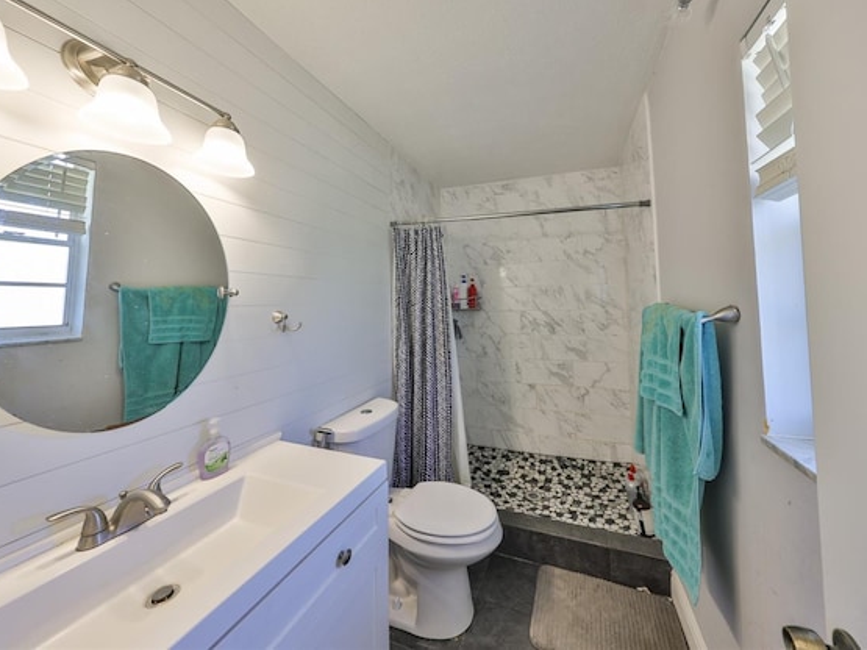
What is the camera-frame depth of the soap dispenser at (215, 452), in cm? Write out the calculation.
Edge pixels: (212, 418), (212, 478)
True size across the view ≈ 18.0 cm
Size in pixels = 478 - 418 = 60 px
Focal length ≈ 350 px
Depth = focal length * true size / size in pixels = 350 * 18.0 / 60 = 105.0 cm
